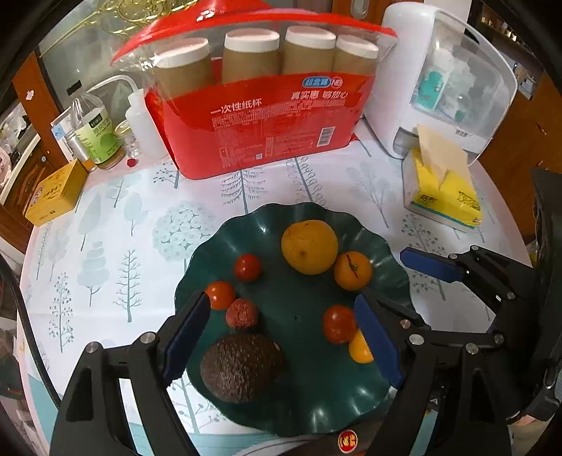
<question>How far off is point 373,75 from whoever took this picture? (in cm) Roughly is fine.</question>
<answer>20 cm</answer>
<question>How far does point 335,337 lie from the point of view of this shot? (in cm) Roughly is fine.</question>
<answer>17 cm</answer>
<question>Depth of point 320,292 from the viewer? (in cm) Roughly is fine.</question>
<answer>21 cm</answer>
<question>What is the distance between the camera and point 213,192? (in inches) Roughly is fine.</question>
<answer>11 in</answer>
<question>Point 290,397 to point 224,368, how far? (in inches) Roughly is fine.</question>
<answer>3 in</answer>
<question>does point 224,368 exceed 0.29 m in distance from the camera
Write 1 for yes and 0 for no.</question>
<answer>0</answer>
